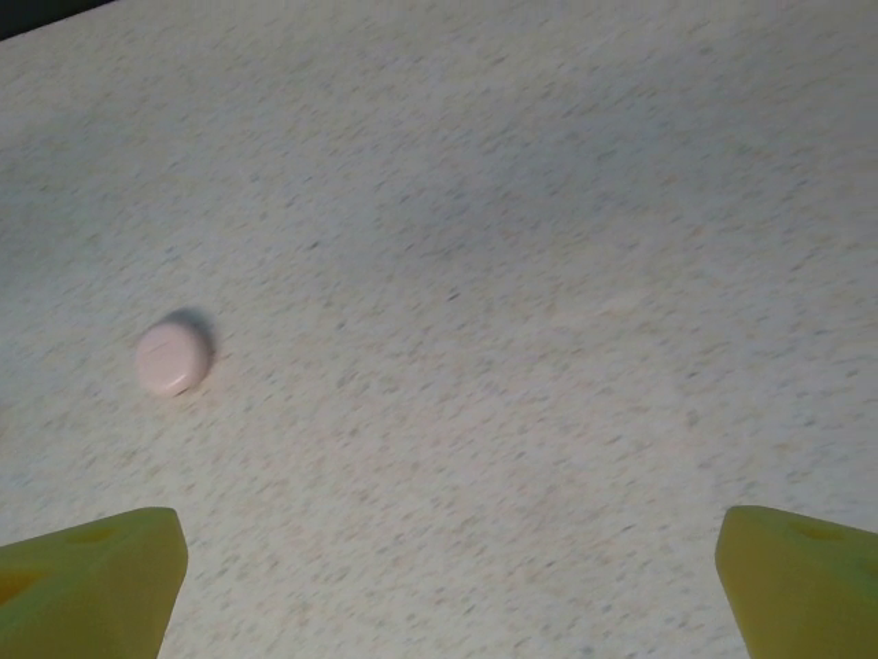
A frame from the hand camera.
How much lateral travel brings the tool tip in line with the pink case located at (173, 357)?
1: 17.5 centimeters right
2: 17.5 centimeters left
2
How far must the end effector move forward until its tips are level with the pink case located at (173, 357)?
1: 11.5 centimeters
2: 23.3 centimeters
2
